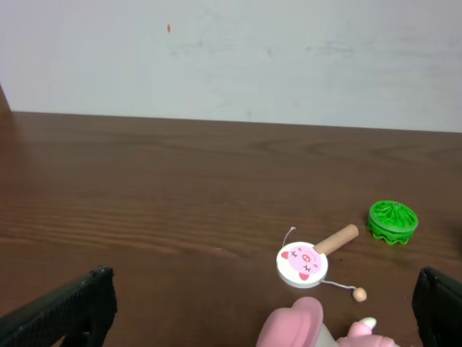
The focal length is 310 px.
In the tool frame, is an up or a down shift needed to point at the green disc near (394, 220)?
Down
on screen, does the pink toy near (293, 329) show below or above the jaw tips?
Below
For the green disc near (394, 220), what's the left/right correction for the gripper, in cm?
Right by 14.5 cm
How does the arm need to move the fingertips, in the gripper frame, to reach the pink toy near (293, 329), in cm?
Right by 2.1 cm, down by 10.6 cm and forward by 6.6 cm
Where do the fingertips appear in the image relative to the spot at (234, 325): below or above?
Above
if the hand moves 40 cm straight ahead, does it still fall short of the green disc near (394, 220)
No
